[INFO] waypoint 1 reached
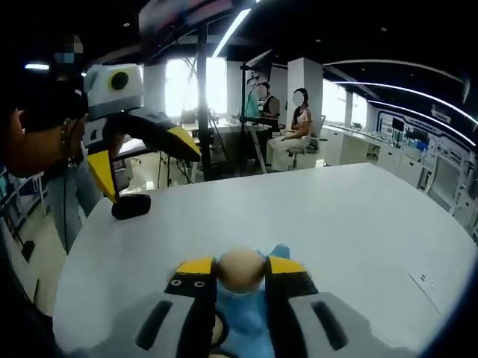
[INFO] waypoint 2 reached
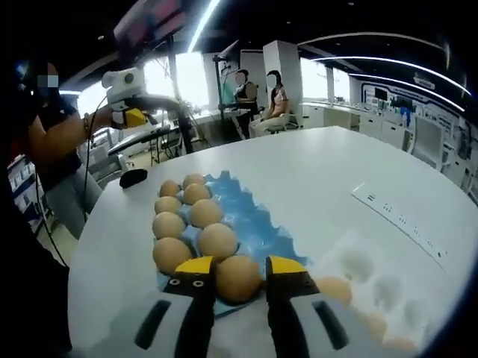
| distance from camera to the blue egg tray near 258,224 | 0.19 meters |
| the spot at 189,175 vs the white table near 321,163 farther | The white table near 321,163 |
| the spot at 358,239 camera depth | 0.16 meters |
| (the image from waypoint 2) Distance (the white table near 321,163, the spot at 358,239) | 0.24 meters |
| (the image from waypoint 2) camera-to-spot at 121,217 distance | 0.25 meters |
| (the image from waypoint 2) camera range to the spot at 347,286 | 0.08 meters |
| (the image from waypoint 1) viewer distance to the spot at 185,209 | 0.30 meters |
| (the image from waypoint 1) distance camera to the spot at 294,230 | 0.25 meters |
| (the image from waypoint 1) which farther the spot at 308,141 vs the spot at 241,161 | The spot at 241,161 |
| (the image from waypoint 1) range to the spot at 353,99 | 4.47 meters |
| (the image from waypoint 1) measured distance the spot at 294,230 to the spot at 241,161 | 1.93 meters |
